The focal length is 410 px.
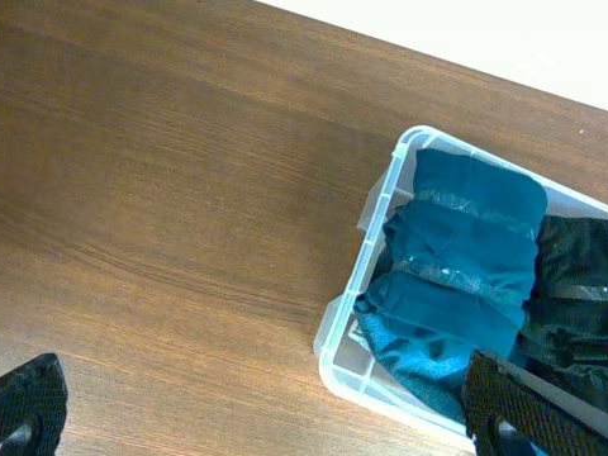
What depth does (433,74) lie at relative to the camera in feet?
1.976

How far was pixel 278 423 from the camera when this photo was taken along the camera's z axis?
1.556ft

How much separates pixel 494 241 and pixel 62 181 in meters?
0.490

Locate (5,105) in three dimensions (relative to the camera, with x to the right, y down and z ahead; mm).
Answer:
(-380, -156, 490)

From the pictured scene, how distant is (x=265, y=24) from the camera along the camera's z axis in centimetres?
57.3

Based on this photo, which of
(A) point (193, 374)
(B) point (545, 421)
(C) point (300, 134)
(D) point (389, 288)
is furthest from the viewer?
(C) point (300, 134)

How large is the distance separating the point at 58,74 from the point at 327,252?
0.419m

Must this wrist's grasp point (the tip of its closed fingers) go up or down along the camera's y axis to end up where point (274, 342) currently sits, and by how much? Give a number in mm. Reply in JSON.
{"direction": "down", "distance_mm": 103}

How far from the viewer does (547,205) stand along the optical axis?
1.426 feet

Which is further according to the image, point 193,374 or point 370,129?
point 370,129

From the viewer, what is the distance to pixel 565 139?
24.28 inches

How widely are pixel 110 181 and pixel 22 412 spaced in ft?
1.539

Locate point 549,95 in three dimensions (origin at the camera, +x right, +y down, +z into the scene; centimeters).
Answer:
(35.6, -19.3, 62.8)

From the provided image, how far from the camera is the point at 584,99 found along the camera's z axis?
627 millimetres

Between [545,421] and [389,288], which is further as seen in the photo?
[389,288]

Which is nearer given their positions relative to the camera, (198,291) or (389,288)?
(389,288)

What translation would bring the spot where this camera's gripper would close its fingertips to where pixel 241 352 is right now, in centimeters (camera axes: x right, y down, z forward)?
(-6.6, 11.4, 38.7)

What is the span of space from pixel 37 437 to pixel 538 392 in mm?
97

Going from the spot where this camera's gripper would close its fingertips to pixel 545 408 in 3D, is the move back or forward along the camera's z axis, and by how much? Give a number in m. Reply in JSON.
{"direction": "back", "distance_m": 0.022}

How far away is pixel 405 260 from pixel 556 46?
0.369 metres

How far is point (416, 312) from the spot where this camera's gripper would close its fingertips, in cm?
31.8

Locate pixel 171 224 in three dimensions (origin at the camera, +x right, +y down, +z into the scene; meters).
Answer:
(-0.164, -0.004, 0.497)

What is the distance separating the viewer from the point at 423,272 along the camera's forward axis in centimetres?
39.5

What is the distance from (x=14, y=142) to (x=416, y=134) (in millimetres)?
479

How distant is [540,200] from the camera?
43.4cm

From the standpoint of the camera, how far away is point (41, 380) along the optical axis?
0.081m

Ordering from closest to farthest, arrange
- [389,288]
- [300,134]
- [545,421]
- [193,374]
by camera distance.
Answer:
[545,421], [389,288], [193,374], [300,134]
